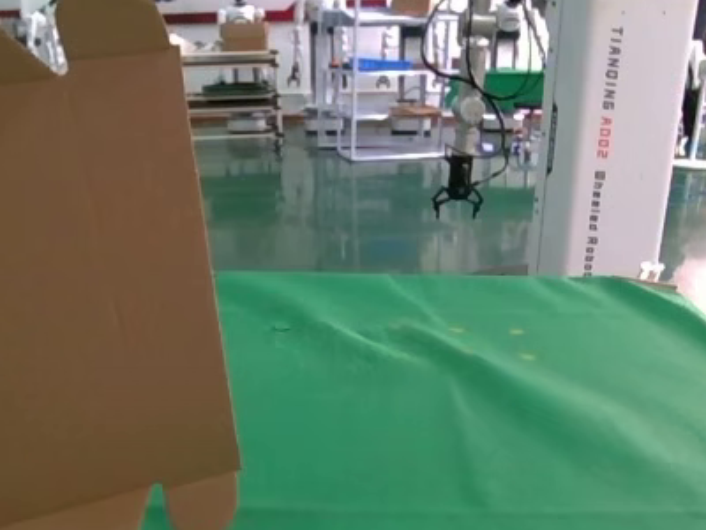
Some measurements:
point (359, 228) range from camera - 126.8 inches
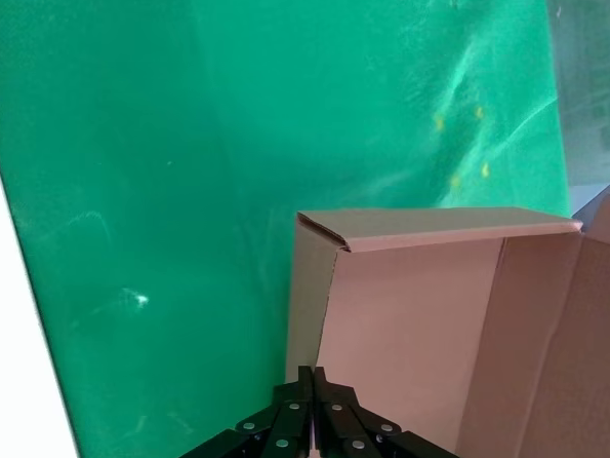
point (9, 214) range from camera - 8.1 inches
